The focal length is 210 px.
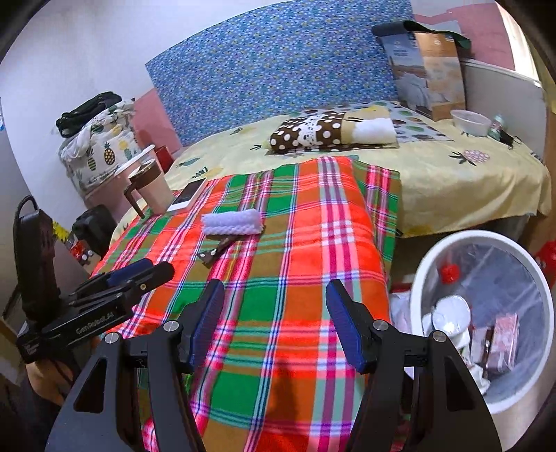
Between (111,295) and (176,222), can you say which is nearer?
(111,295)

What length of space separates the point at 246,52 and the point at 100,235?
1.433 metres

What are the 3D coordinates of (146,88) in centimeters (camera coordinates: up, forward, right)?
(110.6, 116.3, -97.0)

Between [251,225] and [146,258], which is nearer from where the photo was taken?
[146,258]

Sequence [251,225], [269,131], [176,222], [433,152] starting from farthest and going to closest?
[269,131], [433,152], [176,222], [251,225]

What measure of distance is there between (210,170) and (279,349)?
2.813 ft

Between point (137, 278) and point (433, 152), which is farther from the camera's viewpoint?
point (433, 152)

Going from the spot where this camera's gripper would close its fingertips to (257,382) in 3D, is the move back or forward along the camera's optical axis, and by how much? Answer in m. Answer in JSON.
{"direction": "forward", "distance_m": 0.035}

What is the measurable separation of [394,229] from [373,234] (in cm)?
17.3

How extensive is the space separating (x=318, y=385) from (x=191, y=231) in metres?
0.342

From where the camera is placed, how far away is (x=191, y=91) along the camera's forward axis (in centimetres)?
121.2

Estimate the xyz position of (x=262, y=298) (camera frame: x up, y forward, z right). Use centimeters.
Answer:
(-7.8, 24.0, -1.1)

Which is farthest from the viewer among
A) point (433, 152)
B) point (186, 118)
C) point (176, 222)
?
point (186, 118)

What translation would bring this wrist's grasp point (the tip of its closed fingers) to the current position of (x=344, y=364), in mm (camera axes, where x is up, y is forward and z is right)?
(-81, 27, 64)

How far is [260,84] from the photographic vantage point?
1163 millimetres

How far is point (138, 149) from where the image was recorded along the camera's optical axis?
3.605 ft

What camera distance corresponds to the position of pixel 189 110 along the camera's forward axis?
1.315 metres

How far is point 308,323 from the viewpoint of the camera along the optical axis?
0.201 meters

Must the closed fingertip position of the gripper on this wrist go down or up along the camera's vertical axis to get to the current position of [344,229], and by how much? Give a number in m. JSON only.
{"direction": "up", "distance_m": 0.040}

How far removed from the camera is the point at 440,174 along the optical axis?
0.442m

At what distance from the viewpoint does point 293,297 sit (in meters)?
0.231

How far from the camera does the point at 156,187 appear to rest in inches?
18.90

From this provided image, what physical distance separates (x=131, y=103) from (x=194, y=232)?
3.987 ft

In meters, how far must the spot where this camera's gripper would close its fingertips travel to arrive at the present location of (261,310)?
0.113

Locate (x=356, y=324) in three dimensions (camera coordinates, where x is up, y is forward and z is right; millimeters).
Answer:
(-37, 76, 34)

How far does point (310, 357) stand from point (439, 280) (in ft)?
0.674

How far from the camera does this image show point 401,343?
0.061m
